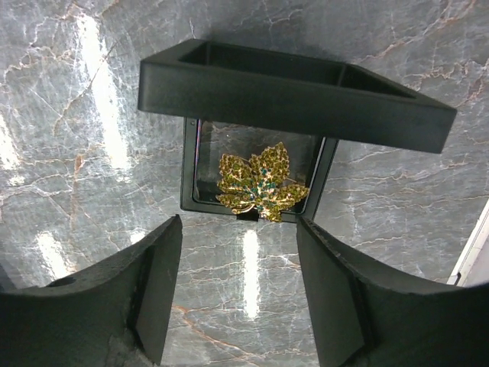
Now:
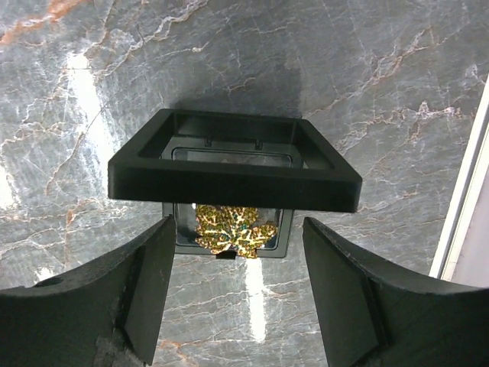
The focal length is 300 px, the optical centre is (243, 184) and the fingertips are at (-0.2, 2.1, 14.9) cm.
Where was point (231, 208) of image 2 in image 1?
[261, 162]
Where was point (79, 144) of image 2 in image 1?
[94, 77]
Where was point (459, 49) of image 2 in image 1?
out of view
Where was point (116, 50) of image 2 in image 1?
out of view
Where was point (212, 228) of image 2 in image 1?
[236, 184]
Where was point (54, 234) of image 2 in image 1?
[61, 181]
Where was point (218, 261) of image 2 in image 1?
[236, 224]
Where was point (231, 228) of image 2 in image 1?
[258, 185]
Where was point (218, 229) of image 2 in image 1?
[242, 186]
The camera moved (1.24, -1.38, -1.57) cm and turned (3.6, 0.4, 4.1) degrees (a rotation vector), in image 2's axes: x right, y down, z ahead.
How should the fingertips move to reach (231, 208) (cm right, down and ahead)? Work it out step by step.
Match in image 1: (261, 162)
Lens distortion: small
Without the rotation = (261, 162) rotated by (-3.6, -0.4, -4.1) degrees = (258, 180)
Shift in y = 180 - 208 = -28 px
Pixels from centre = 180 - 184 = -4 px
Depth = (focal length · move down - pixels from centre · move ahead) / shift = (300 · (-1.38) - (-4) · (-1.57)) / (-28) = (-414 - 6.28) / (-28) = -420.28 / (-28) = 15.0 cm
Right of the camera = (x - centre x) · depth / focal length = (231 - 243) · 15.0 / 300 = -0.6 cm
Down from the camera = (y - centre y) · depth / focal length = (208 - 184) · 15.0 / 300 = 1.2 cm
From the fingertips = (right, down, depth) - fingertips = (-0.6, 1.2, 15.0) - (-0.2, 2.1, 14.9) = (-0.4, -0.9, 0.1) cm
Between the fingers? maybe
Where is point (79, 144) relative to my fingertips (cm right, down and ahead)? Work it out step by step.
Match in image 1: (94, 77)
Lens distortion: small
Without the rotation = (94, 77) rotated by (-3.6, -0.4, -4.1) degrees = (88, 108)
Shift in y = 108 - 144 = -36 px
Pixels from centre = 108 - 184 = -76 px
Depth = (focal length · move down - pixels from centre · move ahead) / shift = (300 · (-1.38) - (-76) · (-1.57)) / (-36) = (-414 - 119.32) / (-36) = -533.32 / (-36) = 14.8 cm
Right of the camera = (x - centre x) · depth / focal length = (79 - 243) · 14.8 / 300 = -8.1 cm
Down from the camera = (y - centre y) · depth / focal length = (144 - 184) · 14.8 / 300 = -2.0 cm
From the fingertips = (right, down, depth) - fingertips = (-8.1, -2.0, 14.8) - (-0.2, 2.1, 14.9) = (-7.9, -4.1, -0.1) cm
Between the fingers? no
